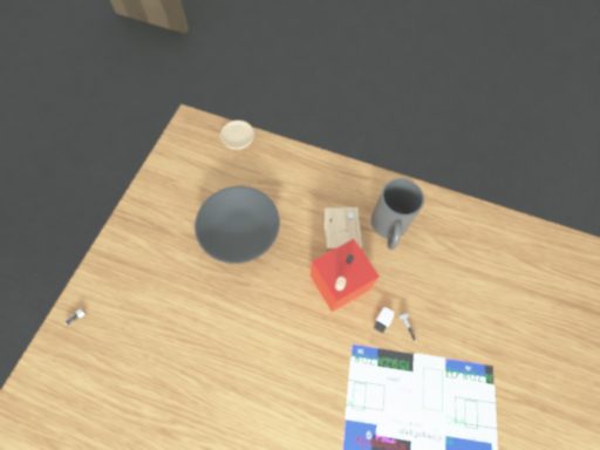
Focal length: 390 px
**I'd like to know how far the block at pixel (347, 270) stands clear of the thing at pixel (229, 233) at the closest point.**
7.2cm

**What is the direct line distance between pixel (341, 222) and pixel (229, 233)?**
19.0cm

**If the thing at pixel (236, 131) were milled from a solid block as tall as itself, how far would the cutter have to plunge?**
0.7cm

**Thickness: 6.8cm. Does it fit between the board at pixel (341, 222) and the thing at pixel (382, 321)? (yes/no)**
yes

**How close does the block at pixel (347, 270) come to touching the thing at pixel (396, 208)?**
4.9cm

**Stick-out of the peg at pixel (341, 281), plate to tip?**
2.3cm

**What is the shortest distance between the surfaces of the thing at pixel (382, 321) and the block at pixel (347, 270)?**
3.5cm

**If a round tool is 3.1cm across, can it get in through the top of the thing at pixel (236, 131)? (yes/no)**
yes

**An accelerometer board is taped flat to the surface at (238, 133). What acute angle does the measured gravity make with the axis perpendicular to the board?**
0°

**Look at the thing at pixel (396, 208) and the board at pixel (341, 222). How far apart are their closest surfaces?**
2.1cm

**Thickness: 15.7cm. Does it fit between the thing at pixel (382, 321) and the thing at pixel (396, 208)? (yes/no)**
no

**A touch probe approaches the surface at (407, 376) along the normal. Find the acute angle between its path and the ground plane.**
90°

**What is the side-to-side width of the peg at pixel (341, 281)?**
1.2cm

